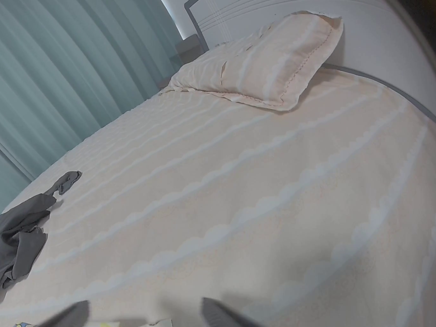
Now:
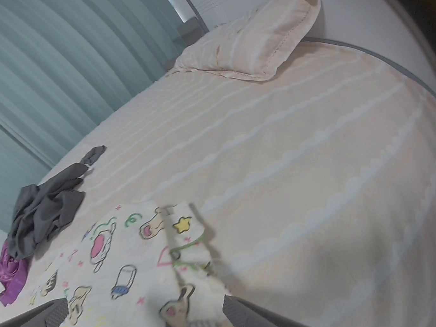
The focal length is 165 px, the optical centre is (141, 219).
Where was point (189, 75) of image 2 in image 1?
[185, 95]
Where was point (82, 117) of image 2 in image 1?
[67, 131]
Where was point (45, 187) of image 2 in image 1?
[3, 220]
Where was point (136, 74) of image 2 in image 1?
[129, 90]
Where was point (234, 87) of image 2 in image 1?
[245, 115]
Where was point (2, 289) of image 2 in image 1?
out of view
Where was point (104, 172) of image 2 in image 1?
[72, 212]
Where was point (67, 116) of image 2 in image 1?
[51, 128]
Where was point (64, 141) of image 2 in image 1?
[45, 154]
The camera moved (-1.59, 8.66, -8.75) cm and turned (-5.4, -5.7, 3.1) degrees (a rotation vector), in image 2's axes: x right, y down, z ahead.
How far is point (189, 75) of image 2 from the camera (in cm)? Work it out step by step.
Match in image 1: (185, 95)
Lens distortion: too large to triangulate
Estimated depth ≈ 51.1 cm
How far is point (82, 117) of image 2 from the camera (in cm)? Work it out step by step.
Match in image 1: (67, 131)
Lens distortion: too large to triangulate
Estimated depth ≈ 126.9 cm
